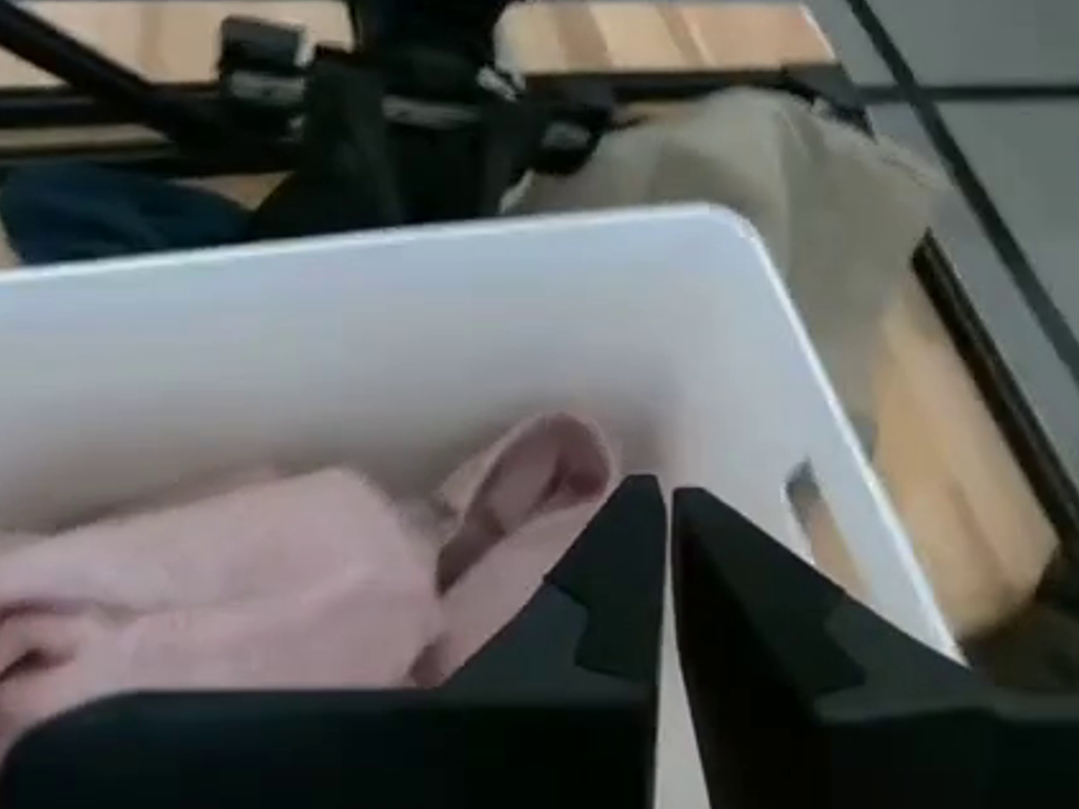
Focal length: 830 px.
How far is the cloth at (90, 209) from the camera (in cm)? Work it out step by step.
Real size ≈ 13.1 cm
Endpoints: (1, 218), (222, 198)
Size in pixels = √((222 - 1)² + (218 - 198)²) = 222 px
Distance = focal length × real size / size in pixels = 830 × 13.1 / 222 = 49.0 cm
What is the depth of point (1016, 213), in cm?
196.7
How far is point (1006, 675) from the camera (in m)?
0.47
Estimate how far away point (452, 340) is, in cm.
35.0
